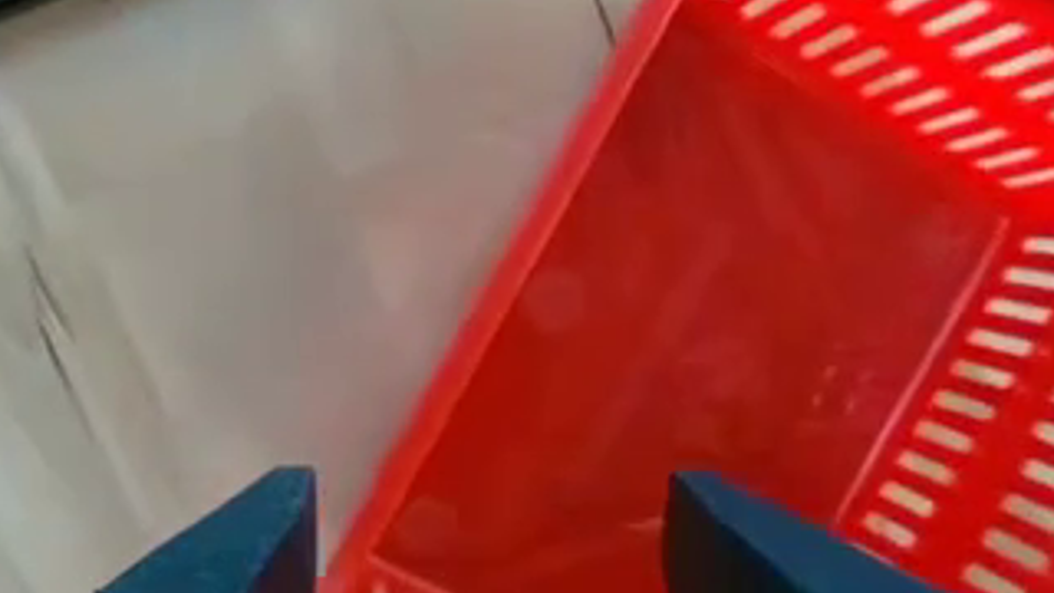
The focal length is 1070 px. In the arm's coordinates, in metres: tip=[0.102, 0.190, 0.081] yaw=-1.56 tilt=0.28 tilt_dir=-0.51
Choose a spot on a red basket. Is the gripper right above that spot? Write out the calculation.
Red basket: pixel (927, 238)
Where the gripper would land: (432, 427)
Gap right in the picture ≈ 0.110 m
Gap up in the picture ≈ 0.028 m
Picture right, in the arm's axes = (cos(yaw), sin(yaw)) = (cos(-1.56), sin(-1.56)) = (0.011, -1.000)
Picture up, in the arm's axes = (-sin(yaw), cos(yaw)) = (1.000, 0.011)
Move = gap right × picture right + gap up × picture up = 0.110 × (0.011, -1.000) + 0.028 × (1.000, 0.011) = (0.029, -0.110) m
Target = tip + move = (0.102, 0.190) + (0.029, -0.110) = (0.131, 0.080) m
Length of the move = √(0.029² + (-0.110)²) = 0.114 m
Lined up (within 0.02 m)? 0.114 ≥ 0.02, so no
